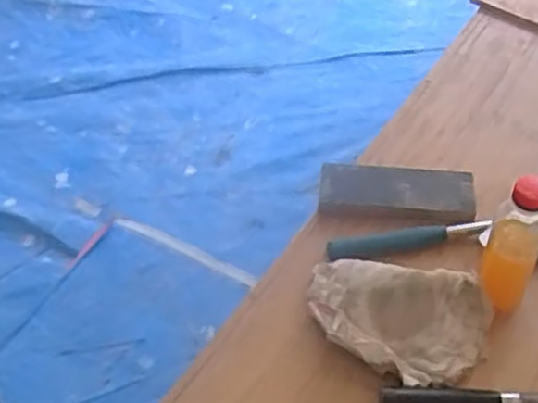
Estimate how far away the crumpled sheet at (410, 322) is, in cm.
71.3
